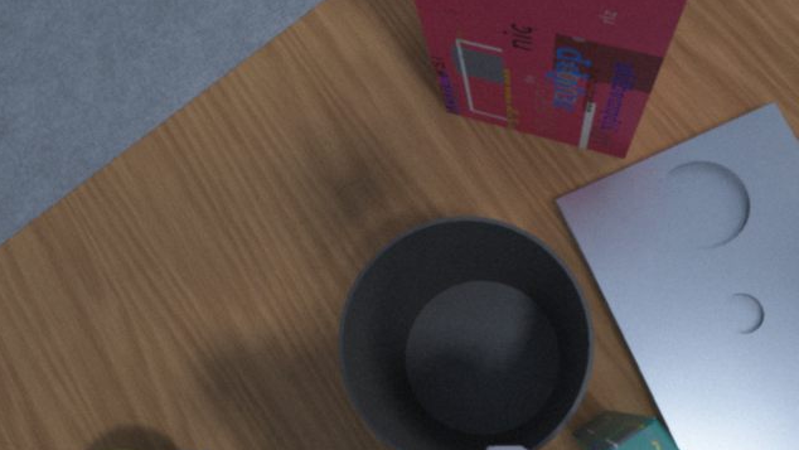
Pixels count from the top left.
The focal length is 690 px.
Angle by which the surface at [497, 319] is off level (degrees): 0
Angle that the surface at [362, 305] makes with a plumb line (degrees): 2
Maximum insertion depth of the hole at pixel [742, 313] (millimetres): 3
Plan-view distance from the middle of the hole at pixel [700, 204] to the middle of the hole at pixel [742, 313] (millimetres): 46
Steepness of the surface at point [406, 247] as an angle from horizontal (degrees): 88
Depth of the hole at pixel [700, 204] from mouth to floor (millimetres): 4
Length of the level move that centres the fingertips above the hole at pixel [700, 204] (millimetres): 146
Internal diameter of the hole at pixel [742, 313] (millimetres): 16
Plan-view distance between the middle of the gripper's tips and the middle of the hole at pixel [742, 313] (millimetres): 134
